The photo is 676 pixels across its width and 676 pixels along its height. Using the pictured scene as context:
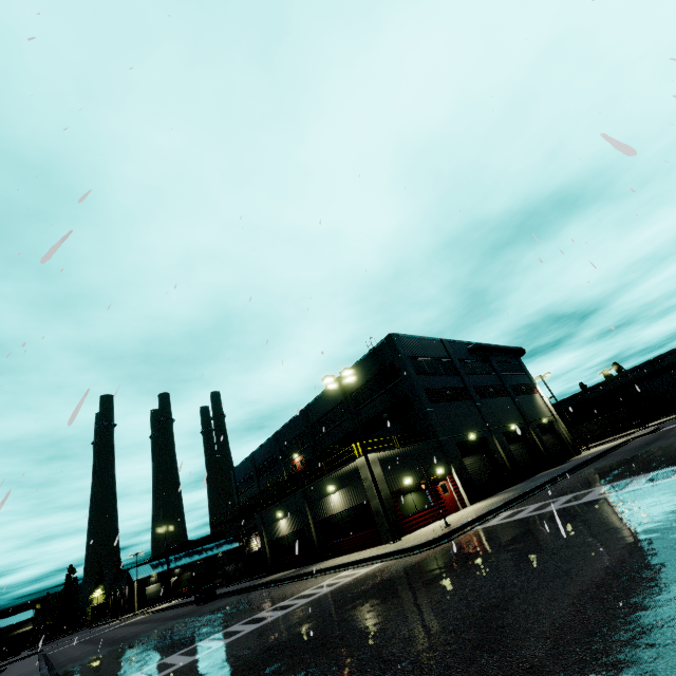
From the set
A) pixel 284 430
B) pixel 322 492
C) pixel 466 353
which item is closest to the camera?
pixel 322 492

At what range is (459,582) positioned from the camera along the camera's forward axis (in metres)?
7.63

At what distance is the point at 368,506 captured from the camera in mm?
21125

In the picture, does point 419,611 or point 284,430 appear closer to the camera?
point 419,611

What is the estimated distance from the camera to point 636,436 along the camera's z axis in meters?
35.5

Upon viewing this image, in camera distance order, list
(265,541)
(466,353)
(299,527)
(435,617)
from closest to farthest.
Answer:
(435,617) < (299,527) < (265,541) < (466,353)

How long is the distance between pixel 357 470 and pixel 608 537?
16.2 m

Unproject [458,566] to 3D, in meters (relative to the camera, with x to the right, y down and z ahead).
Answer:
(3.26, 6.16, 9.11)

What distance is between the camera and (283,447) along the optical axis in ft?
145

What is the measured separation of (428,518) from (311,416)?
20.6 meters

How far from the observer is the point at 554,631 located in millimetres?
4156

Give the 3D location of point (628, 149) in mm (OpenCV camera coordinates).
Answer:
(1054, -683, 1225)

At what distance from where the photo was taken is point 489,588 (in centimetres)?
650

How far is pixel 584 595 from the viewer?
4801mm

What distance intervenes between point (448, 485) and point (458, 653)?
2187 centimetres

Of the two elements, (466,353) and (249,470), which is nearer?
(466,353)

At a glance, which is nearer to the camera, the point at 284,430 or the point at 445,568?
the point at 445,568

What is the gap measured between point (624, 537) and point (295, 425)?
3820cm

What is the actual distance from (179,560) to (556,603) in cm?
9402

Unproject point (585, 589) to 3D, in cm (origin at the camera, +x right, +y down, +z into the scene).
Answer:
(363, 369, 495)

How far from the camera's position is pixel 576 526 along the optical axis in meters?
8.77

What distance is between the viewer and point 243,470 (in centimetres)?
5306

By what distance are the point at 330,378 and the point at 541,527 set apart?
13.9 meters
